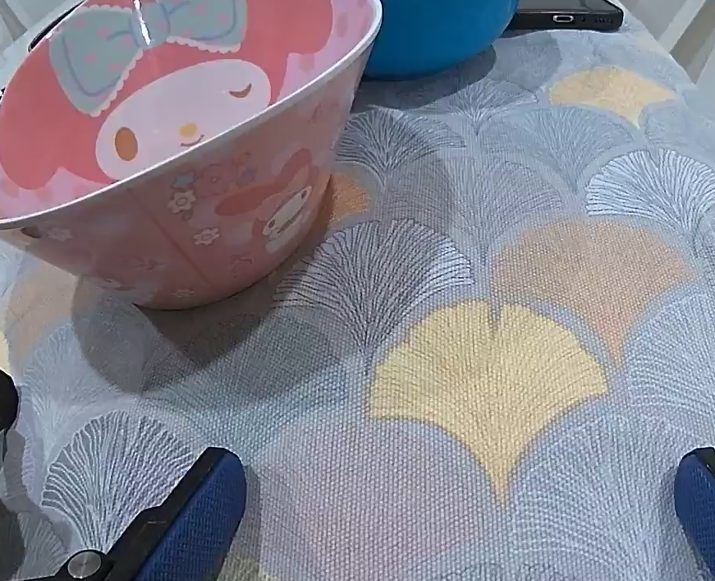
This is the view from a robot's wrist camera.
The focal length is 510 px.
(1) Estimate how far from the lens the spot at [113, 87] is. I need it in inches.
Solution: About 6.6 in.
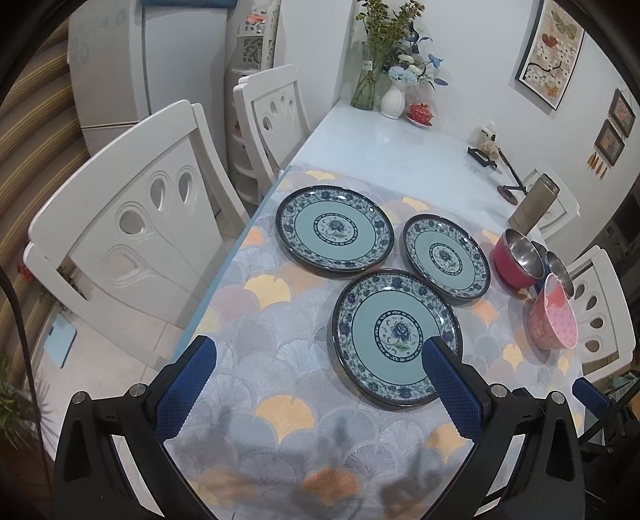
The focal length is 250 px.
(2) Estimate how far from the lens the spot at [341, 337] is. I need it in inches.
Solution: About 10.0 in.
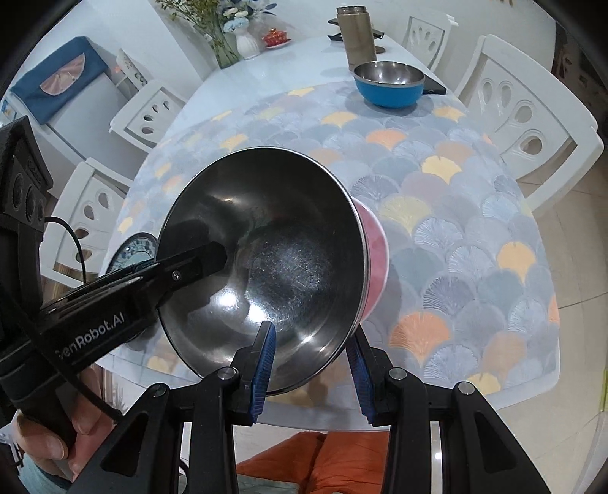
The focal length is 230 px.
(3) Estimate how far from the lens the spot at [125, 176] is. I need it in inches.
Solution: About 20.8 in.
